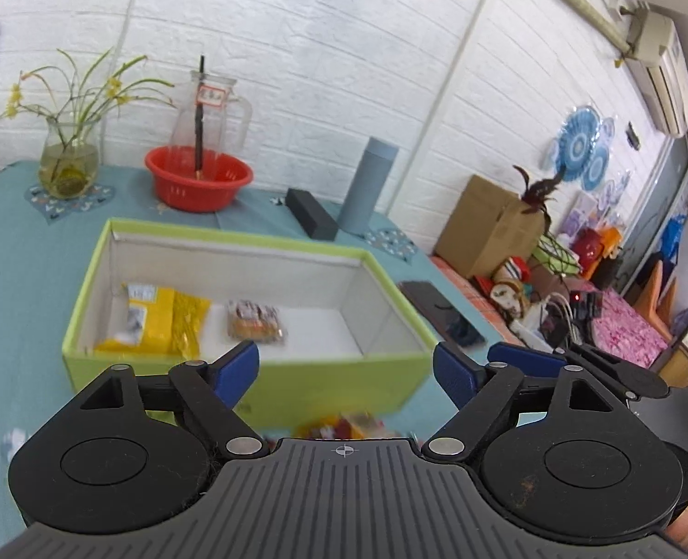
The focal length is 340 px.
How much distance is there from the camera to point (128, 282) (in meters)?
0.29

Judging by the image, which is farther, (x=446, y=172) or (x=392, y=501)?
(x=446, y=172)

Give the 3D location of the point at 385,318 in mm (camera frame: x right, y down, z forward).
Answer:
(42, 40, 350)

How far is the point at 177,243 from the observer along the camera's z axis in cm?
29.8

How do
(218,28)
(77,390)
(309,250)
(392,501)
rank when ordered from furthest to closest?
(218,28) > (309,250) > (77,390) > (392,501)

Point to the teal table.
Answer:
[19,262]

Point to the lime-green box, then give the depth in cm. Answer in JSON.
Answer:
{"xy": [300, 387], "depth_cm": 23.5}

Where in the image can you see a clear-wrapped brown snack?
(255,325)

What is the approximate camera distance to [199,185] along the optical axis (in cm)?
45.1

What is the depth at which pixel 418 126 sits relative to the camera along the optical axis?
0.73m

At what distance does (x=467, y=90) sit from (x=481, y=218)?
0.34m

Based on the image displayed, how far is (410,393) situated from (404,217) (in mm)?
645

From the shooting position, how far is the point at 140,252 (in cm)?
28.6

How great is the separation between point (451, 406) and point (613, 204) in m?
1.71

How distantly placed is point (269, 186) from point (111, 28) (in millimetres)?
471

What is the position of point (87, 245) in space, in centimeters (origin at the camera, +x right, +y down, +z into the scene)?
(-32.2, -3.9, 34.2)

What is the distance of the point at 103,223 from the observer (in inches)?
15.32

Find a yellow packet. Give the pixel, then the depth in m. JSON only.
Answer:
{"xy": [153, 318], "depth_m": 0.246}

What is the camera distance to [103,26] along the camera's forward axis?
1.163ft

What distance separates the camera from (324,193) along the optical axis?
0.75m

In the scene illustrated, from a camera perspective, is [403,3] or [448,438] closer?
[448,438]
